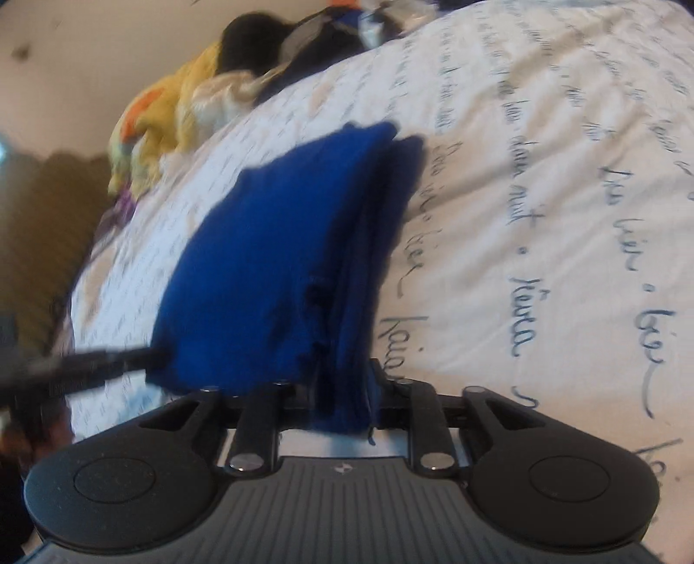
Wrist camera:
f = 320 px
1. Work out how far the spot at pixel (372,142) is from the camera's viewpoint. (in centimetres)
It's 22.4 cm away.
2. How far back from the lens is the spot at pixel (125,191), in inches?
That's 36.9 in.
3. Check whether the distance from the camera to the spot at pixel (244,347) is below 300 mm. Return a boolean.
True
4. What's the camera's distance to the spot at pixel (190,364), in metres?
It's roughly 0.242 m from the lens.
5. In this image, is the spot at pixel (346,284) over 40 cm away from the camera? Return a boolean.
False
